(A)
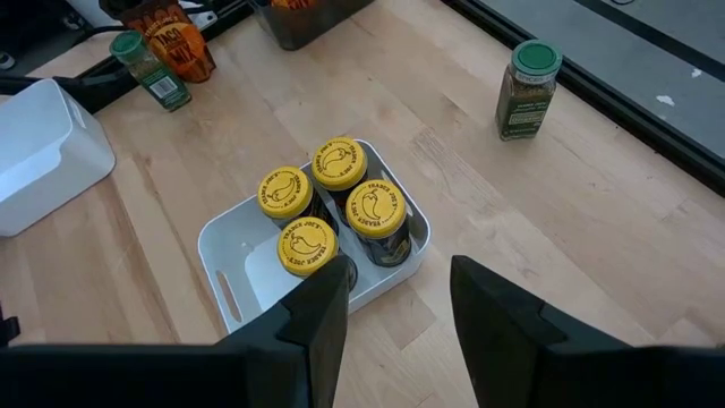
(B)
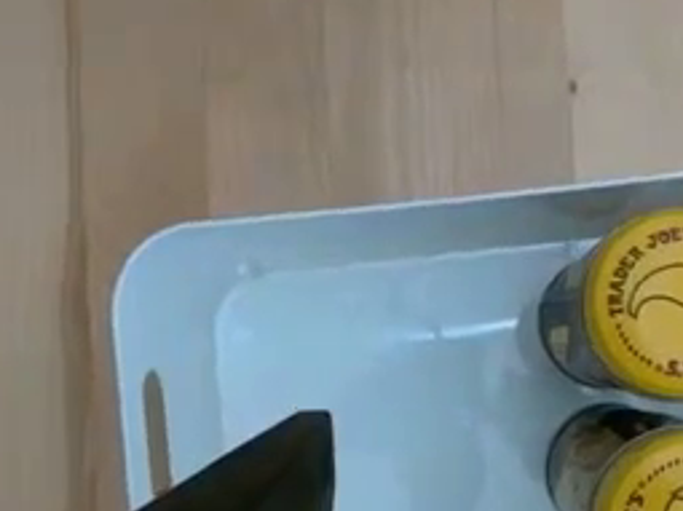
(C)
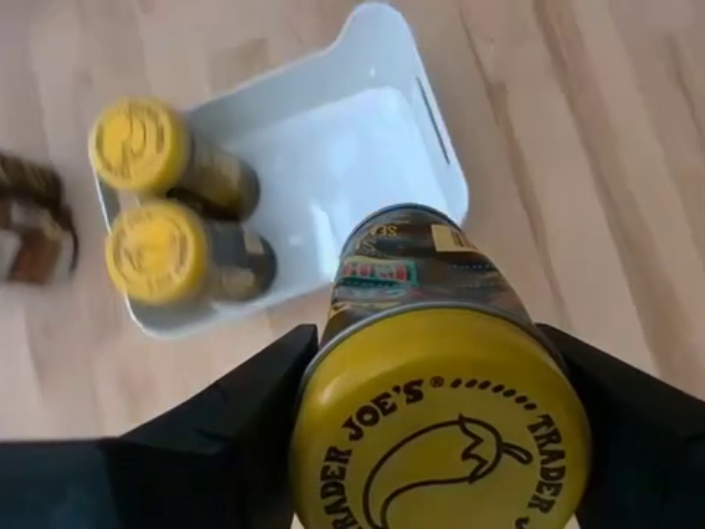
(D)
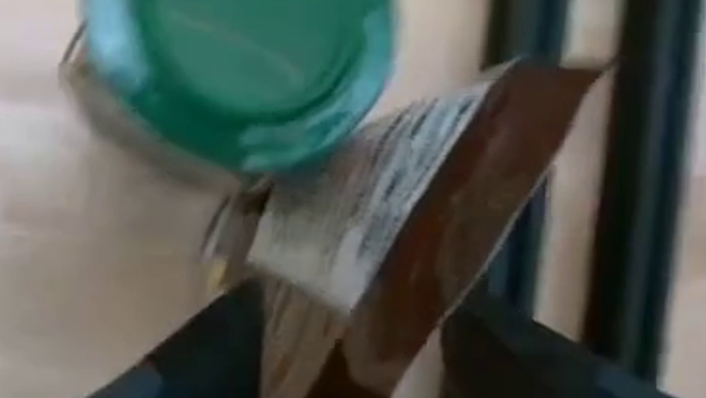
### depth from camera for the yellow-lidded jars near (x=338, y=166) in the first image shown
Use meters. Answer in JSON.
{"result_m": 0.320}

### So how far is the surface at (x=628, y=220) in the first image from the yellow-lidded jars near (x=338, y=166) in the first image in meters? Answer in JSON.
{"result_m": 0.297}

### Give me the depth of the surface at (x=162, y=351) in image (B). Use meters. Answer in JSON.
{"result_m": 0.281}

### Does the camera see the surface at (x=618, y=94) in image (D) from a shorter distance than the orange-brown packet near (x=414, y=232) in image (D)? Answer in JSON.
{"result": false}

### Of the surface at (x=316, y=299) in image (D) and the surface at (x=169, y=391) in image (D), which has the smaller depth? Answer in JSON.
{"result": "surface at (x=169, y=391) in image (D)"}

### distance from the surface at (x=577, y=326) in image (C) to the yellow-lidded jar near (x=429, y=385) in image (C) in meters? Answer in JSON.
{"result_m": 0.263}

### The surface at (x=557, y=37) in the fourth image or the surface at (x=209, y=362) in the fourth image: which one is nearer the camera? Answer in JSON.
{"result": "surface at (x=209, y=362) in the fourth image"}

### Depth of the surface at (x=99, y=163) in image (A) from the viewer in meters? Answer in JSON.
{"result_m": 0.495}

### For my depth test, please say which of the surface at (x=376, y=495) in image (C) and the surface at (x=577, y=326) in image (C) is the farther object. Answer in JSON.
{"result": "surface at (x=577, y=326) in image (C)"}

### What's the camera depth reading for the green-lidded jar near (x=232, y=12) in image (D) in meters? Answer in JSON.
{"result_m": 0.084}

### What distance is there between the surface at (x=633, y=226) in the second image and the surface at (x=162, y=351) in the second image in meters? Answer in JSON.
{"result_m": 0.151}

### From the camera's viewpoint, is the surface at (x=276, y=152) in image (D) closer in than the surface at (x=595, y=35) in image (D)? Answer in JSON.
{"result": true}

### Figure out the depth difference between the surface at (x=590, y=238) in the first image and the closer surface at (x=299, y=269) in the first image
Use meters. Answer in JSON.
{"result_m": 0.079}

